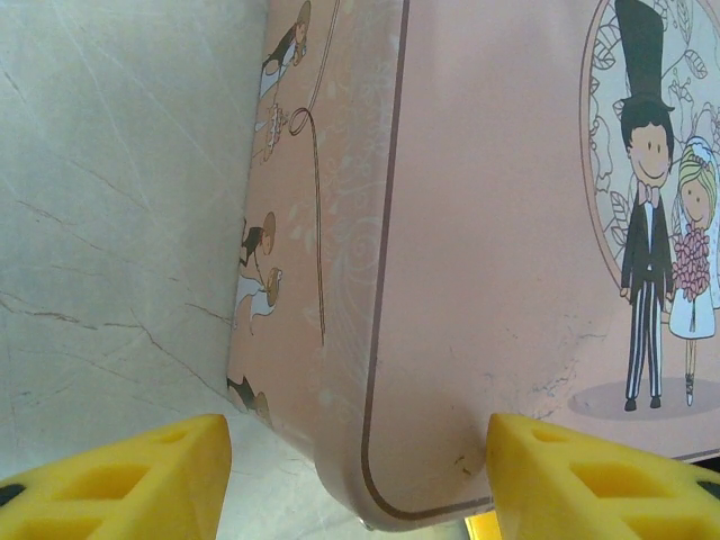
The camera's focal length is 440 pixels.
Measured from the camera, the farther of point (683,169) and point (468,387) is point (683,169).
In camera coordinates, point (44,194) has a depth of 125 millimetres.
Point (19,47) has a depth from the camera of 122 millimetres.
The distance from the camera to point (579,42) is 113 millimetres.
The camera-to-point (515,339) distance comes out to 98 millimetres.
